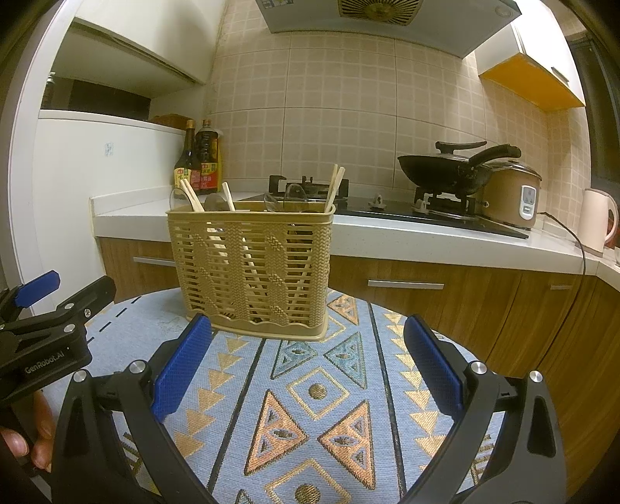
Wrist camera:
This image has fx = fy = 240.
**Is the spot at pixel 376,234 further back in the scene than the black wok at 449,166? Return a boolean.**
false

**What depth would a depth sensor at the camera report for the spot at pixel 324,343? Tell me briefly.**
0.257 m.

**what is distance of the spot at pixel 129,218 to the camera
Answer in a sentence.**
Its depth is about 0.385 m.

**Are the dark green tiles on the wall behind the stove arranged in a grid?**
The wall tiles are beige, not dark green.

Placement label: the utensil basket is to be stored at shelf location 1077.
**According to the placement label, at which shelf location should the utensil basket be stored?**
Shelf location 1077.

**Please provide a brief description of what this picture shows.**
The picture shows a kitchen in which a slatted basket of utensils stands on a cloth-covered table, with a counter and stove behind it and gripper jaws in the foreground.

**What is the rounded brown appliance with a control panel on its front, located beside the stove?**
It appears to be a rice cooker.

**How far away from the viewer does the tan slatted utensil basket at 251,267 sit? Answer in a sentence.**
I'd say 0.235 m.

